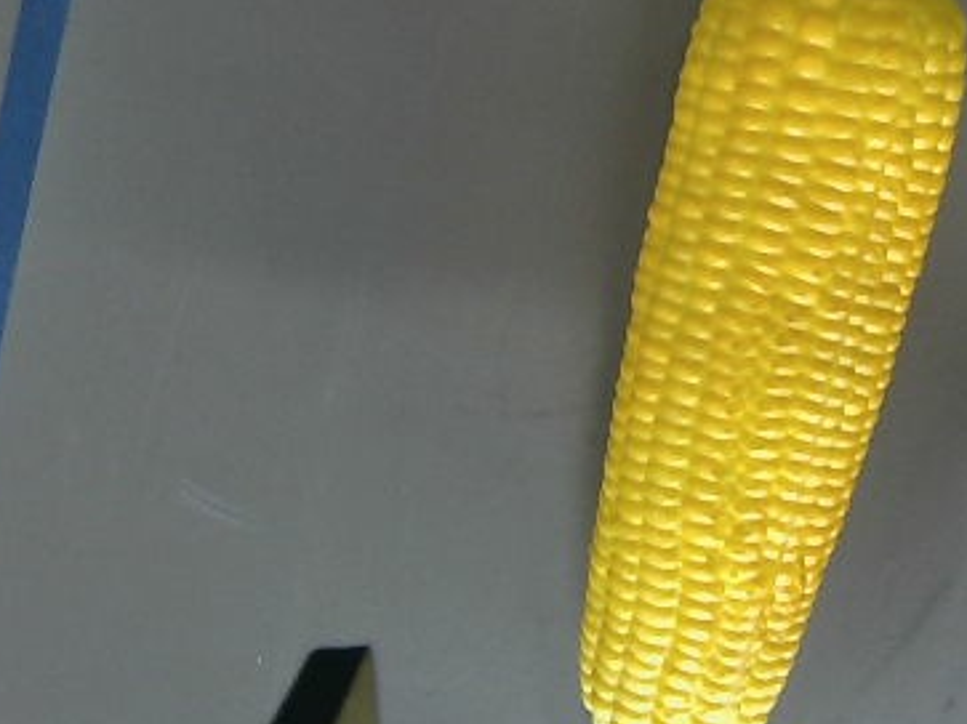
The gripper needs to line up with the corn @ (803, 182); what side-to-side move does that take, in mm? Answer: right: 14mm
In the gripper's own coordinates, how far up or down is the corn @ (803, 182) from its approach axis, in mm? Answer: up: 60mm
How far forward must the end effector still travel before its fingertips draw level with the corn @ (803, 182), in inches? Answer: about 2.1in
